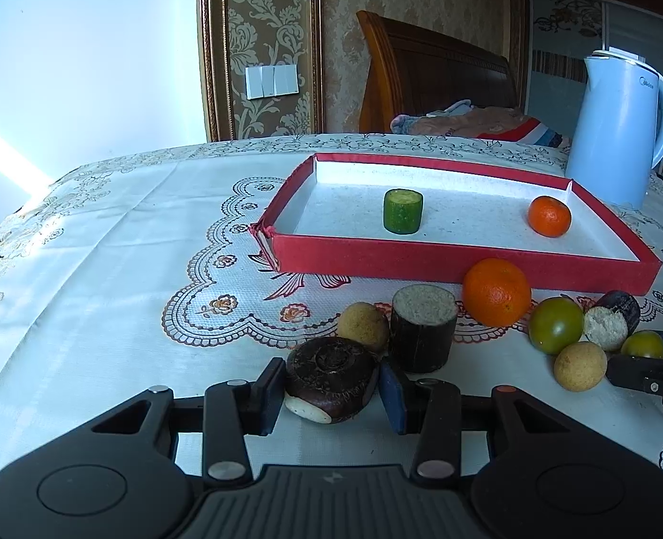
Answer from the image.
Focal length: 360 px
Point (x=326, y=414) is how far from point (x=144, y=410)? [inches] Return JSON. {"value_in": 2.8}
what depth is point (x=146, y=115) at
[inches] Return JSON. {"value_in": 28.1}
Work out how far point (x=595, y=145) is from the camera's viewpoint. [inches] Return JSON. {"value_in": 15.8}
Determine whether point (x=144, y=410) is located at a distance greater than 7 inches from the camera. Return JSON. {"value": false}
